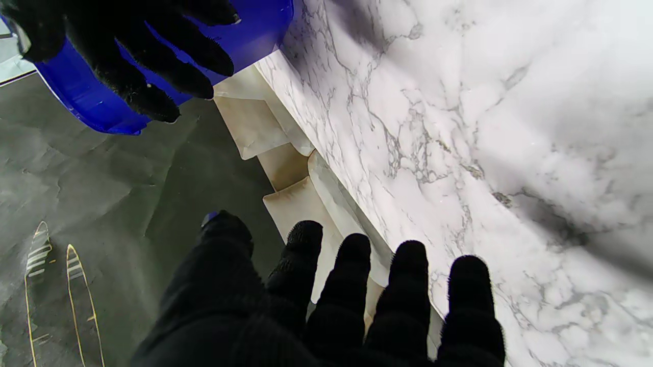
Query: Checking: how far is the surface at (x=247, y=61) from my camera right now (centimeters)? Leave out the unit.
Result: 36.8
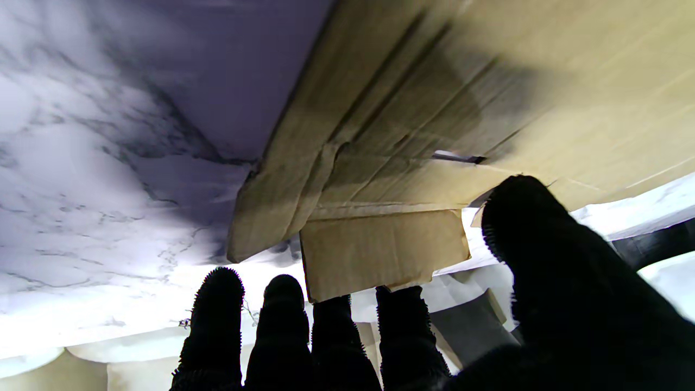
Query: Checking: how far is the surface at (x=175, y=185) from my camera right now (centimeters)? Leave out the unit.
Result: 8.6
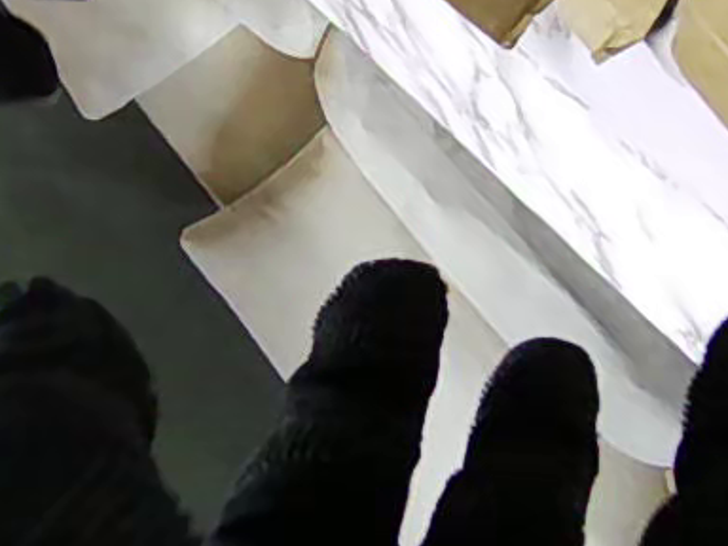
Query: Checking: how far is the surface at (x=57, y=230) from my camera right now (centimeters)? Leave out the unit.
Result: 79.6
